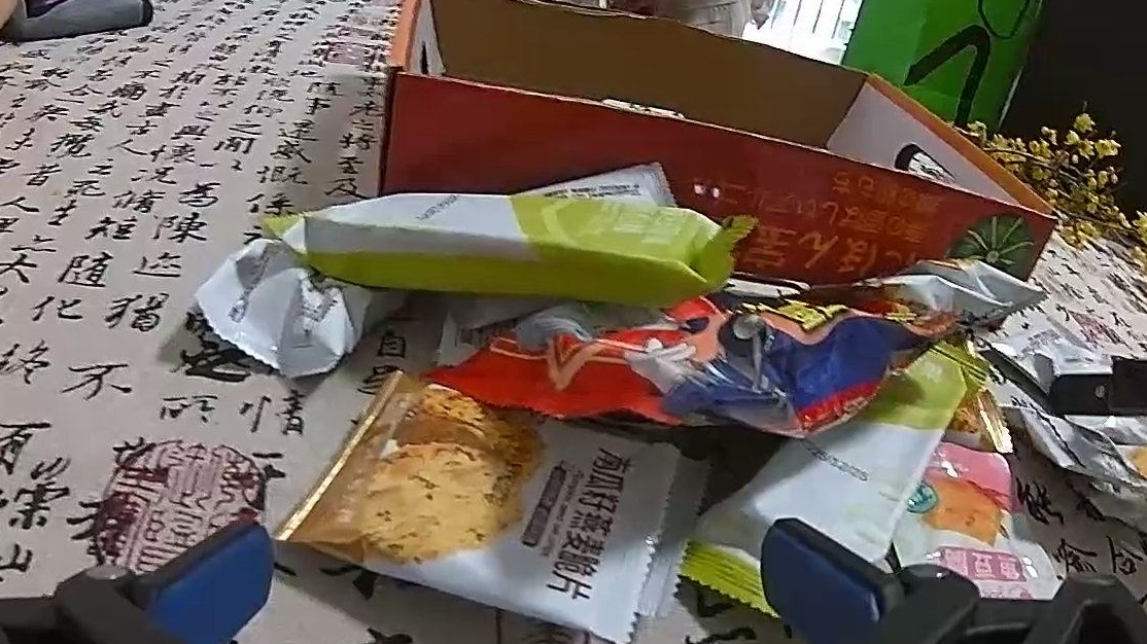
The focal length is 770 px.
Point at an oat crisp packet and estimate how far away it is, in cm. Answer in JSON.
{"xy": [499, 507], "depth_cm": 17.2}
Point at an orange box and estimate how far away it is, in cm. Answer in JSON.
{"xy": [511, 95], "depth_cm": 26.4}
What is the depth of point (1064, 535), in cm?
22.7
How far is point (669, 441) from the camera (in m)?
0.211
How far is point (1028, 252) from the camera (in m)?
0.321
